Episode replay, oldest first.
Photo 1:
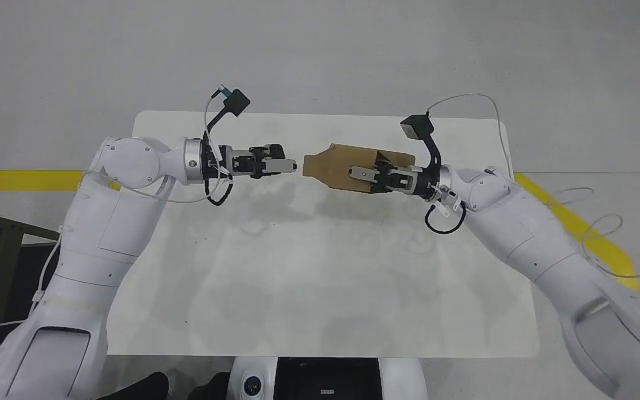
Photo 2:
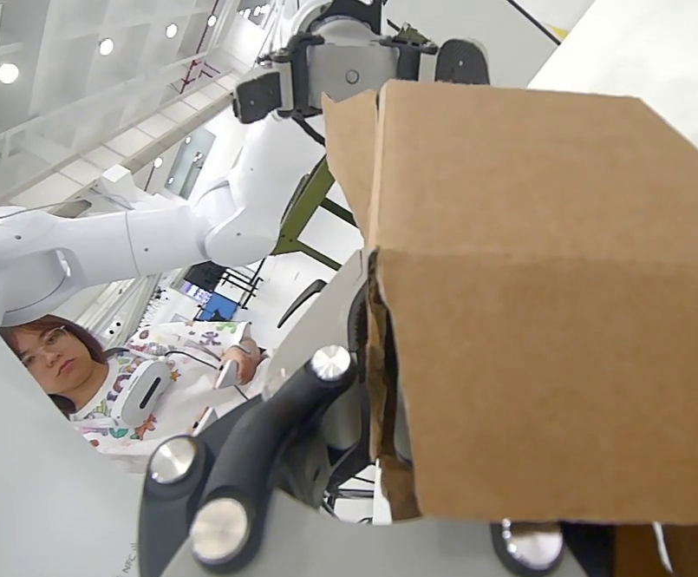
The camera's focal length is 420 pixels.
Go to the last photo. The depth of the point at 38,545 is 39.8cm.
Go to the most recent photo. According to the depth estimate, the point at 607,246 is 6.8cm from the camera.
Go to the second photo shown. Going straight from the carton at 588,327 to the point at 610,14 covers 54.1cm.
